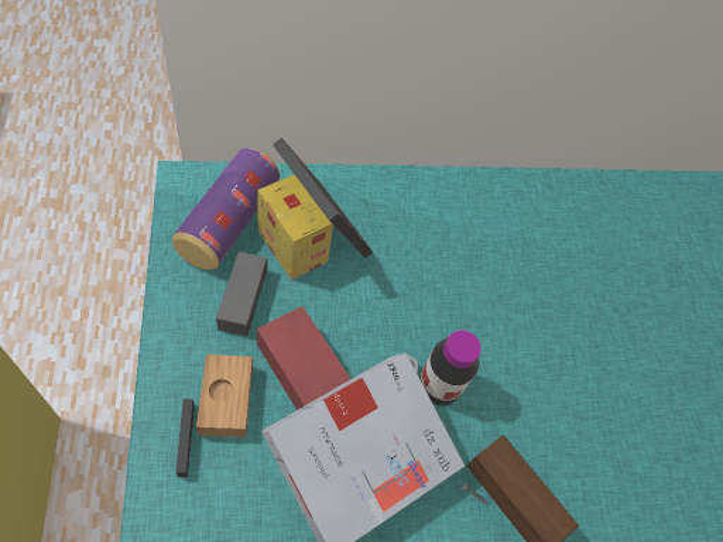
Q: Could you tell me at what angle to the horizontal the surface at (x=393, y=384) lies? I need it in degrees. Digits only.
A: 22
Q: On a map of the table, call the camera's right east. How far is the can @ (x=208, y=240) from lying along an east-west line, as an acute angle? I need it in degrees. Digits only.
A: 65
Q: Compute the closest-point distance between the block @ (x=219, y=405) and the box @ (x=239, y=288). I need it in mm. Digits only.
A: 31
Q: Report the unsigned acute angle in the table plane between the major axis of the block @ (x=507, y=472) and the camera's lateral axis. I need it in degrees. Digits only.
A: 53
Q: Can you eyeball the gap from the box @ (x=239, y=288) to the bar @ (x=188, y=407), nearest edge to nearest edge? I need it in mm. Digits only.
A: 77
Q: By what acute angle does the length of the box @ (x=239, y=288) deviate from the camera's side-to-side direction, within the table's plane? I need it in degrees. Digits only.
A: 80
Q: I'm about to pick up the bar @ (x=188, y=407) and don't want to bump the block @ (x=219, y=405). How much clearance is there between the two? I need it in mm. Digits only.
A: 6
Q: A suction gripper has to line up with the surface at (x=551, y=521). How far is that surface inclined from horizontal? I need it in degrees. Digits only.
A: 0
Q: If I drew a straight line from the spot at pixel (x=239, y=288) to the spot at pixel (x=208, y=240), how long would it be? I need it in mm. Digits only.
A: 55
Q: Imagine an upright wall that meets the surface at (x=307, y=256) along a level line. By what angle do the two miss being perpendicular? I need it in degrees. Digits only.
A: 90
